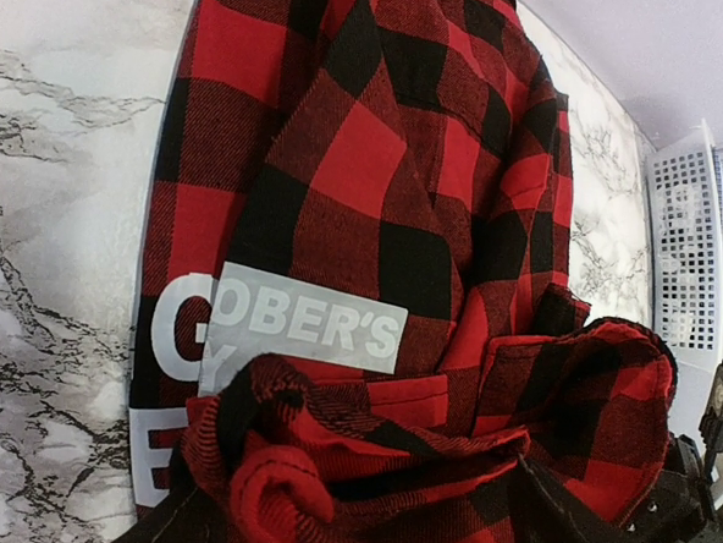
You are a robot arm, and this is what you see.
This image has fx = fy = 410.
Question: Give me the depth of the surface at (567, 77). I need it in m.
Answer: 0.33m or so.

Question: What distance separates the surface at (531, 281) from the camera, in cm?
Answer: Estimated at 23cm.

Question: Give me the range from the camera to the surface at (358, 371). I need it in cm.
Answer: About 16cm from the camera.

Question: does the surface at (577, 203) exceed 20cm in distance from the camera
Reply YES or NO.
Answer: YES

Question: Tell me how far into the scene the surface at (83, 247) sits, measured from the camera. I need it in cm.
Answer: 11cm from the camera.

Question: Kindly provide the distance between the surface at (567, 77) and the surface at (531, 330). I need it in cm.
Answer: About 26cm.

